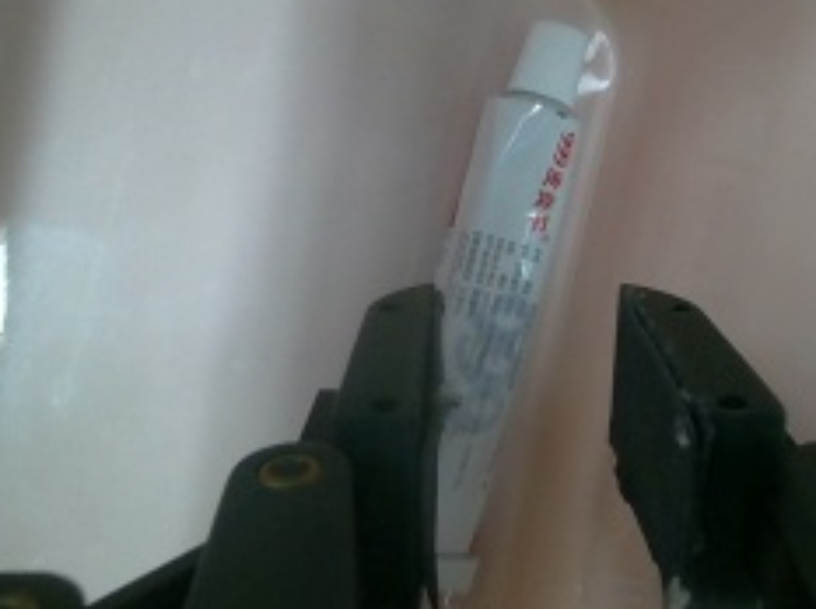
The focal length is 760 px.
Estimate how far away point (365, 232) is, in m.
0.173
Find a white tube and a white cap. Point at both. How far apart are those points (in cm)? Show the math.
White tube: pixel (523, 155), depth ≈ 16.8 cm
White cap: pixel (551, 64), depth ≈ 17.2 cm
Difference across the image ≈ 2.2 cm
Depth difference = 17.2 - 16.8 = 0.4 cm
Distance = √(difference across the image² + depth difference²) = √(2.2² + 0.4²) = 2.2 cm
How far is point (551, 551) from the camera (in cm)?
18.2
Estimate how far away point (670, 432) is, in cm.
8.0
